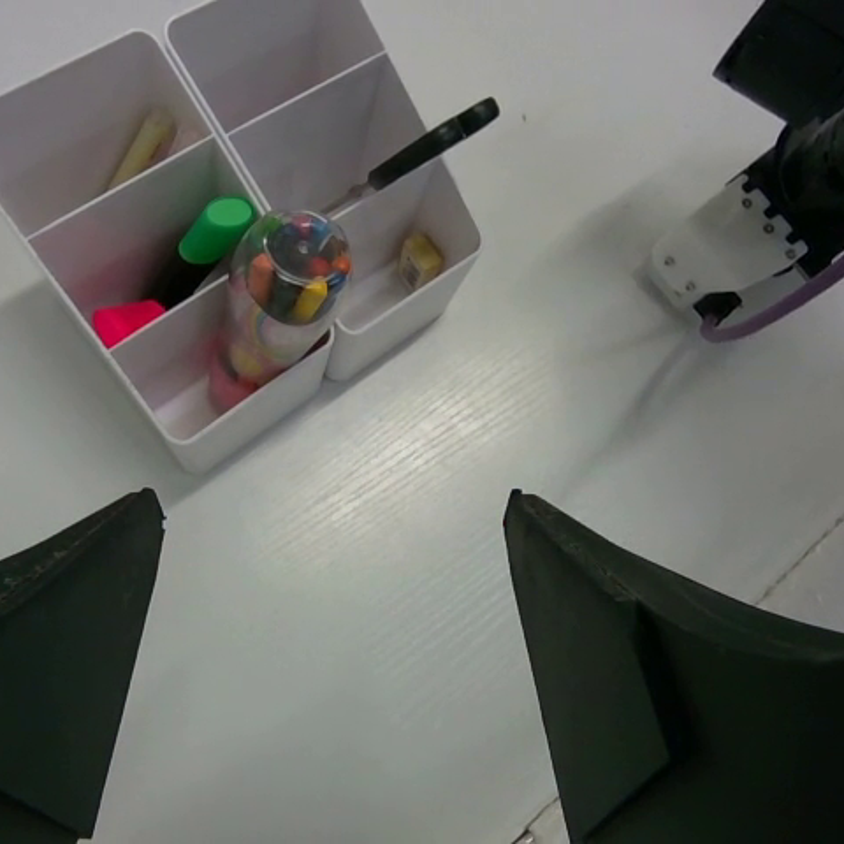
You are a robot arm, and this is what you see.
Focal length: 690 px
### From the tips of the fingers, how far is it to the green-ended highlighter seen at (x=211, y=232)? Answer in centimetres. Leave out the unit.
19.6

### What direction, left or right, puts the gripper in line with the tray seen at (x=254, y=53)?
left

### I need the approach-axis distance from the fingertips to the tray seen at (x=254, y=53). Answer in centimetres. Leave out the unit.
27.7

